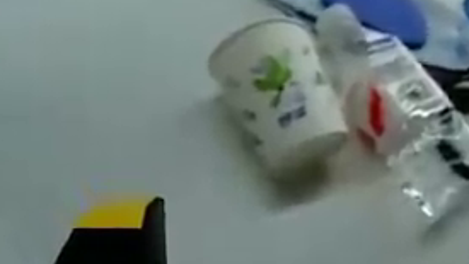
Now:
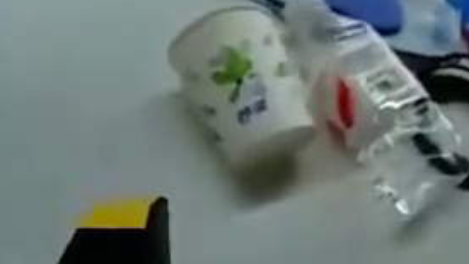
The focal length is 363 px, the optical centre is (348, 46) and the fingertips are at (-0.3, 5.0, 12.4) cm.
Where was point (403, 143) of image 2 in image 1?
[429, 150]
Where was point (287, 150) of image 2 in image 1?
[320, 155]
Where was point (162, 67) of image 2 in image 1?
[201, 75]
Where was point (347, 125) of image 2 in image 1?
[377, 132]
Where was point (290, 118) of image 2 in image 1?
[327, 124]
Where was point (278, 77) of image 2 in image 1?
[317, 85]
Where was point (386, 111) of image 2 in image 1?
[414, 119]
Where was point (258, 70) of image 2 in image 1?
[297, 79]
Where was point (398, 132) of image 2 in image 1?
[425, 139]
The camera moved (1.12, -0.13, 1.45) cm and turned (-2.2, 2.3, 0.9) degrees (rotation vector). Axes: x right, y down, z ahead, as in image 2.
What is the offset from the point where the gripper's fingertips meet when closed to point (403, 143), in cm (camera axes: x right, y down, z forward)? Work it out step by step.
Match in image 1: (429, 150)
Lens distortion: too large to triangulate
Depth by eye ≈ 24.0 cm
Right of the camera ≈ 3.8 cm
Down from the camera ≈ 6.6 cm
Offset = (right, down, depth) - fingertips = (3.8, 6.6, 24.0) - (-0.3, 5.0, 12.4) = (4.1, 1.6, 11.6) cm
Would closing now pinch that exact spot? no
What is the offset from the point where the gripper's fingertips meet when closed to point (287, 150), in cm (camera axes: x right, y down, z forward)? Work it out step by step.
Match in image 1: (320, 155)
Lens distortion: too large to triangulate
Depth by eye ≈ 19.6 cm
Right of the camera ≈ -3.4 cm
Down from the camera ≈ 5.8 cm
Offset = (right, down, depth) - fingertips = (-3.4, 5.8, 19.6) - (-0.3, 5.0, 12.4) = (-3.1, 0.8, 7.2) cm
Would closing now pinch that exact spot? no
